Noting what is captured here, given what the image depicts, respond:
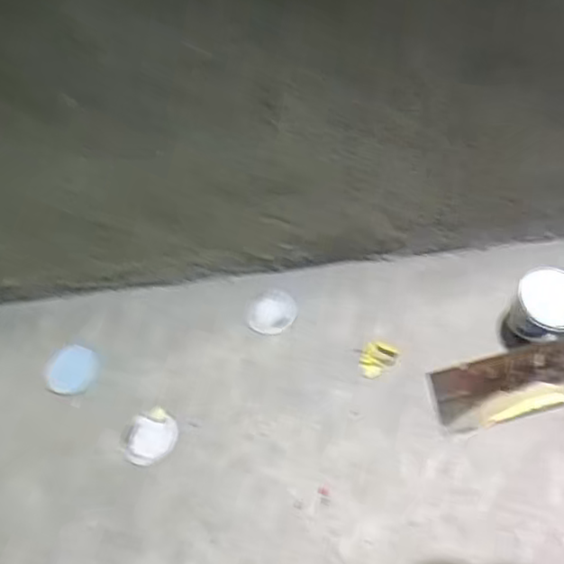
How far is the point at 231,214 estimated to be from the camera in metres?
1.45

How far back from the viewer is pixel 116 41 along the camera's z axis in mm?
1011

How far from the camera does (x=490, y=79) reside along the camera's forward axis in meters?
1.18

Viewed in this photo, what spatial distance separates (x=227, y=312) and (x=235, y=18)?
785mm

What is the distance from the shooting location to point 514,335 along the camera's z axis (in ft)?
4.62

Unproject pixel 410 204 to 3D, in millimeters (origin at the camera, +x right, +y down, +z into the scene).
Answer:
(300, -181, 1452)

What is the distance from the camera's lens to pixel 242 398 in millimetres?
1489

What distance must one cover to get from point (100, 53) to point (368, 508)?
3.260ft

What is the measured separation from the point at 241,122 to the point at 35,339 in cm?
77.4

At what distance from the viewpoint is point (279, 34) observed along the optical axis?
3.376 feet

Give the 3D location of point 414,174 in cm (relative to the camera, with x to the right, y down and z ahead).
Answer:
(29.2, -23.7, 135.9)

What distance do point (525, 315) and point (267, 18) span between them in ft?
2.70

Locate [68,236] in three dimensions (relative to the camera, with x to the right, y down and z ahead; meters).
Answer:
(-0.466, -0.109, 1.485)

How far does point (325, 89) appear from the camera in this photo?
1135 mm

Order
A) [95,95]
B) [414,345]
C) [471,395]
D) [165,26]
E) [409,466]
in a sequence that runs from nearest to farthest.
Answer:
[471,395] < [165,26] < [95,95] < [409,466] < [414,345]

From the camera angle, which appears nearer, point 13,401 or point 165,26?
point 165,26

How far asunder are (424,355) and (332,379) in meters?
0.23

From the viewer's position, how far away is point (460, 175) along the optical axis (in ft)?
4.49

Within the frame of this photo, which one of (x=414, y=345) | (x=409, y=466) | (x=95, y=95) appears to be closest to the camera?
(x=95, y=95)

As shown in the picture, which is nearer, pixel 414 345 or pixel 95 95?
pixel 95 95

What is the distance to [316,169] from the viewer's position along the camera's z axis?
1.34 m

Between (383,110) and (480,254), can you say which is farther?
(480,254)

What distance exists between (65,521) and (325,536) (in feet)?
1.74
